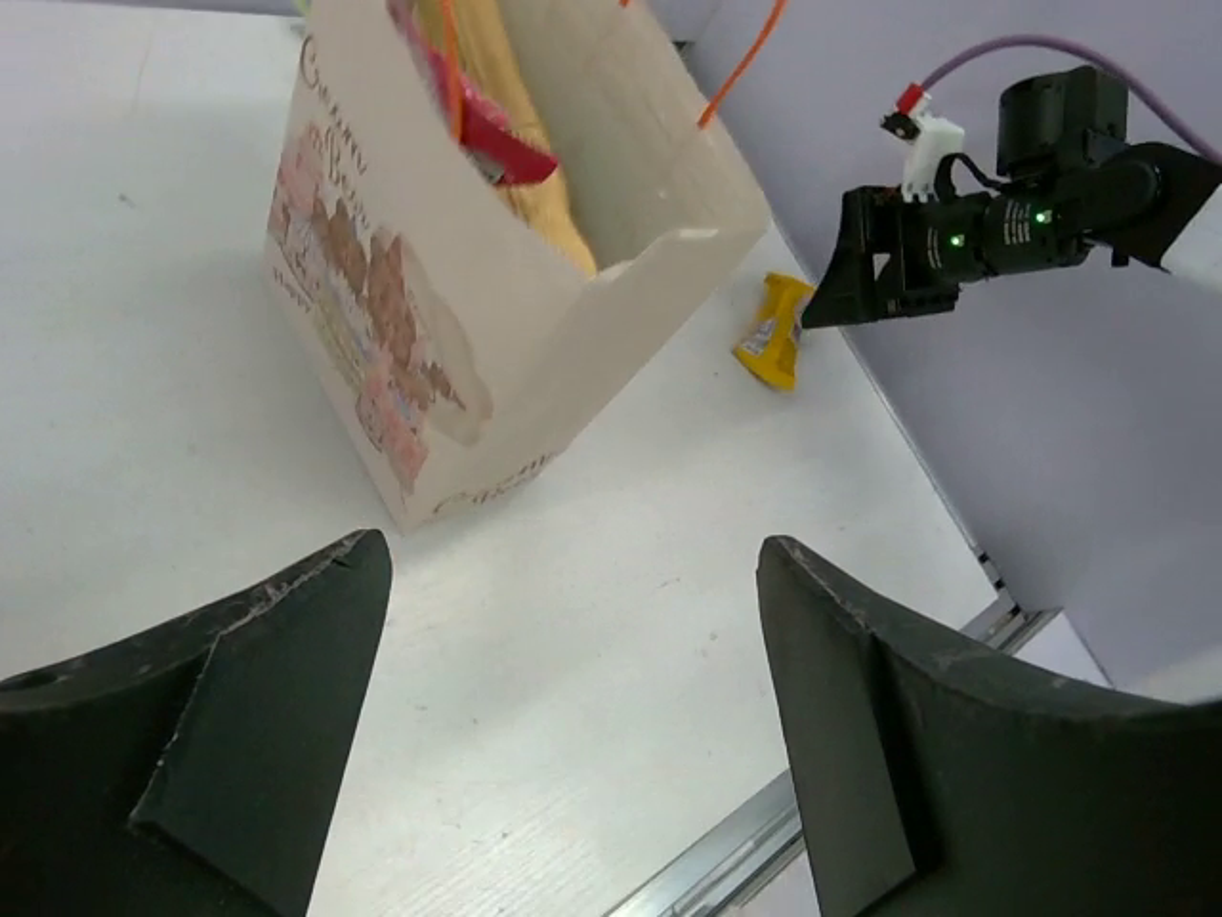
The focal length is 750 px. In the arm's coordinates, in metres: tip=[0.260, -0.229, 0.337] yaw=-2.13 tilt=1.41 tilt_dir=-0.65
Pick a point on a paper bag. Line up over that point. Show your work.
Paper bag: at (478, 266)
Going straight down, the gripper lands at: (303, 752)
Error right in the picture: about 0.000 m
Error up in the picture: about 0.147 m
Picture right, in the arm's axes = (cos(yaw), sin(yaw)) = (cos(-2.13), sin(-2.13)) = (-0.531, -0.848)
Picture up, in the arm's axes = (-sin(yaw), cos(yaw)) = (0.848, -0.531)
Move = error right * picture right + error up * picture up = 0.000 * (-0.531, -0.848) + 0.147 * (0.848, -0.531) = (0.125, -0.078) m
Goal = tip + move = (0.260, -0.229) + (0.125, -0.078) = (0.385, -0.307) m
Length of the move = sqrt(0.125^2 + (-0.078)^2) = 0.147 m
Lined up before moving (within 0.02 m)? 0.147 >= 0.02, so no
